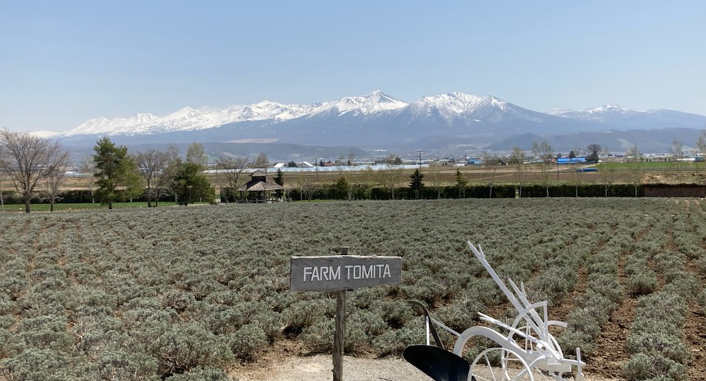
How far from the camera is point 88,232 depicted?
25120 millimetres

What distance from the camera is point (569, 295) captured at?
41.9ft

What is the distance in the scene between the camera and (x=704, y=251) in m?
17.9

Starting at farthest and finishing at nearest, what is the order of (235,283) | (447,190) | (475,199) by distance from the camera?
1. (447,190)
2. (475,199)
3. (235,283)

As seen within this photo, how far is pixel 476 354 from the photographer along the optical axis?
28.0 feet

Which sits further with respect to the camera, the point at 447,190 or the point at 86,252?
the point at 447,190

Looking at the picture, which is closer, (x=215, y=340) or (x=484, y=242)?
(x=215, y=340)

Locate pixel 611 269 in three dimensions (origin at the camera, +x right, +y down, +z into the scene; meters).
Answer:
(7.57, 2.30, 14.83)

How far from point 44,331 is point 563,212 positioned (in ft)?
108

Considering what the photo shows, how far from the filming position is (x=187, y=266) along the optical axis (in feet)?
50.3

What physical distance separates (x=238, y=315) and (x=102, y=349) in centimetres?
278

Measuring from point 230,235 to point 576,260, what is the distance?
48.8ft

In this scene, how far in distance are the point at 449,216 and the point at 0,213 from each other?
150 ft

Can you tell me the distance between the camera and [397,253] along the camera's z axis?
18251 mm

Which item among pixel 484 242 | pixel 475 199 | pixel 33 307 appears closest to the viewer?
pixel 33 307

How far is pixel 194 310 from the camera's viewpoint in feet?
35.1

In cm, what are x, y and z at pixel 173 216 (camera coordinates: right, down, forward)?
(-1177, 172, 3314)

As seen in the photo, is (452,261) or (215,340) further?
(452,261)

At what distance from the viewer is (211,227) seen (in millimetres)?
27065

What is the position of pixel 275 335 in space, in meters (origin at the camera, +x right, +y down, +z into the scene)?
(-1.46, 2.75, 9.60)

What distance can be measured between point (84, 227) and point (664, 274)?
89.4 ft

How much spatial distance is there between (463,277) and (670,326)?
5261 mm

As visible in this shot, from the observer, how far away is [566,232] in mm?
23279
